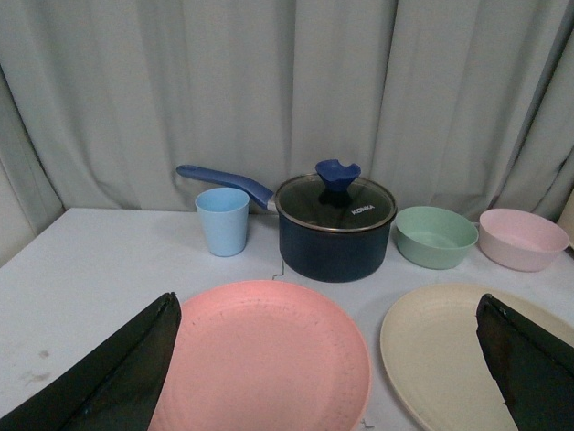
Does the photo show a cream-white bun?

no

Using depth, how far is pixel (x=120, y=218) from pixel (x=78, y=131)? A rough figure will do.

approximately 0.16 meters

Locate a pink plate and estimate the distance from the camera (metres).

(x=265, y=356), 0.39 meters

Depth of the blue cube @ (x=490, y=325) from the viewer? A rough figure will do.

There isn't a blue cube in this view.

